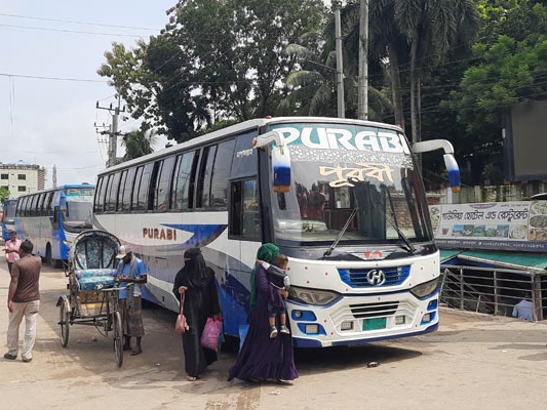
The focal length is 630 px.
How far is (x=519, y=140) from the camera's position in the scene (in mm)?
28324

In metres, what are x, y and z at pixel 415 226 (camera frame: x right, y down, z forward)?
(1.82, 0.27, 8.17)

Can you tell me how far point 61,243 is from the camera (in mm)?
22481

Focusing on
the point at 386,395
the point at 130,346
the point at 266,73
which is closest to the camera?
the point at 386,395

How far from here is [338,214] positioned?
7.67 m

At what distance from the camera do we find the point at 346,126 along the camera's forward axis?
8.25 metres

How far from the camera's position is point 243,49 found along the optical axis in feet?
135

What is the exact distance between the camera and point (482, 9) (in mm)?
33912

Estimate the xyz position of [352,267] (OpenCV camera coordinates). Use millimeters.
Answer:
(913, 719, 7335)

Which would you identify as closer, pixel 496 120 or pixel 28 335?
pixel 28 335

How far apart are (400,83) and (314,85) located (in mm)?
4438

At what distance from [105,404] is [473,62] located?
29.7m

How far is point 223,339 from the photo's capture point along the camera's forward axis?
8607mm

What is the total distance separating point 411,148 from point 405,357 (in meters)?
2.83

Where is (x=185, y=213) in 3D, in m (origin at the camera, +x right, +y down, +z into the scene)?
(-1.43, 0.14, 10.15)

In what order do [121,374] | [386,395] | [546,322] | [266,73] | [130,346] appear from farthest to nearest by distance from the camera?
[266,73], [546,322], [130,346], [121,374], [386,395]

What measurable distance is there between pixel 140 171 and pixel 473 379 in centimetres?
808

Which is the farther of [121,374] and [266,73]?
[266,73]

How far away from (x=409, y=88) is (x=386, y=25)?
5.23 metres

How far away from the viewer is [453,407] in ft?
19.6

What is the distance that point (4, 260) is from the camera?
28.0 meters

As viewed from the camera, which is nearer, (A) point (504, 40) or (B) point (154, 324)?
(B) point (154, 324)

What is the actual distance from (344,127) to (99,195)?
962 cm
